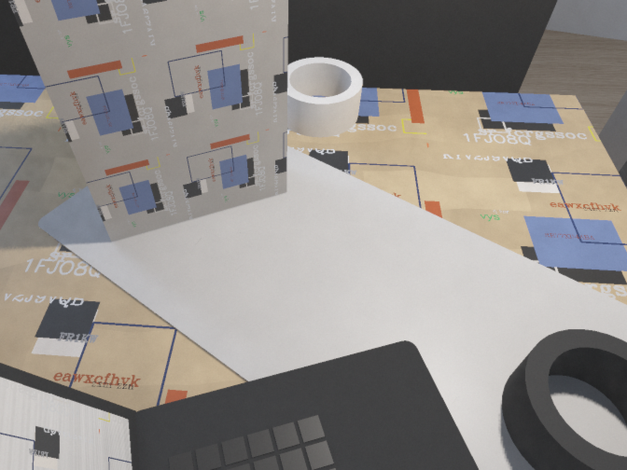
Estimate the camera's range to the spot at [247, 376].
Options: 15.3 inches | 33.4 inches

15.3 inches

Need to know the nearer one: the spot at [230, 210] or the spot at [210, 146].
Options: the spot at [230, 210] | the spot at [210, 146]

the spot at [210, 146]

How far is the spot at [210, 146] from the spot at [230, 210]?
Options: 5.1 inches | 3.5 inches | 1.6 inches | 2.4 inches

3.5 inches

Estimate the distance between the camera and the spot at [352, 429].
Options: 51.8 inches | 14.0 inches | 7.3 inches | 26.9 inches

14.0 inches

Figure out whether the spot at [364, 200] or the spot at [140, 62] is nearer the camera.
Options: the spot at [364, 200] | the spot at [140, 62]

the spot at [140, 62]

Depth of the spot at [278, 367] from the viewer?
Options: 15.6 inches | 10.9 inches

15.6 inches

